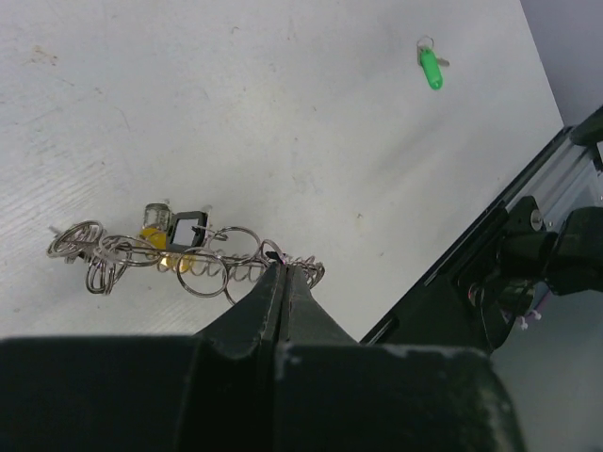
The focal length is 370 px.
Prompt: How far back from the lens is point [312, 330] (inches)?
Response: It's about 3.2 inches away.

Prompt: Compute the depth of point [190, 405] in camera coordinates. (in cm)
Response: 3.6 centimeters or so.

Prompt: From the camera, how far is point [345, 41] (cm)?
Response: It's 37.7 centimeters away.

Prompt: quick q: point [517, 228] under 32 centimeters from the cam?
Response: Nope

